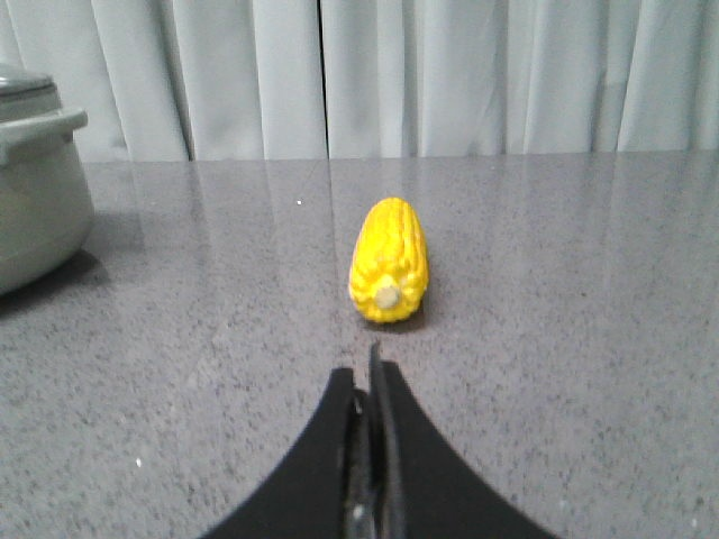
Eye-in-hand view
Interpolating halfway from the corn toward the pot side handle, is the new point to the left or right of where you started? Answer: left
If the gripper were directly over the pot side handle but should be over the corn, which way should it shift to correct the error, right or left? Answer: right
